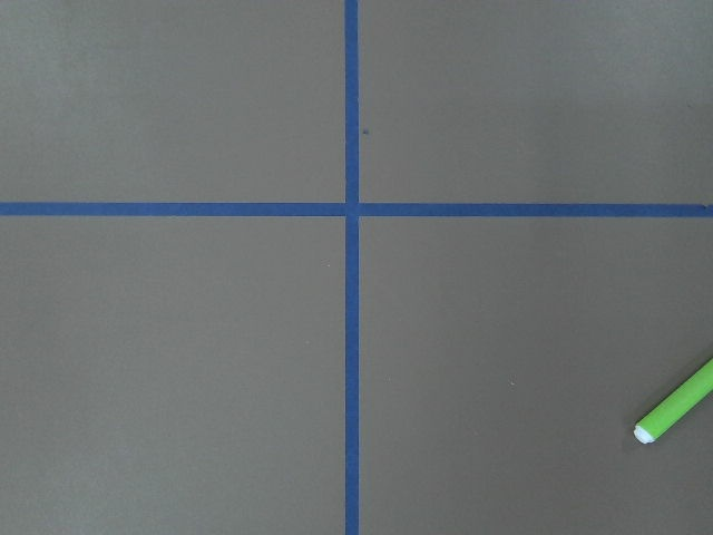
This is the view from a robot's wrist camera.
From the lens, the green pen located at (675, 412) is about 385 millimetres away.
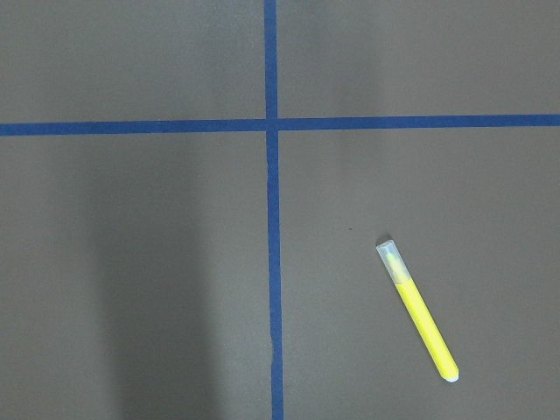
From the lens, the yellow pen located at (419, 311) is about 343 millimetres away.
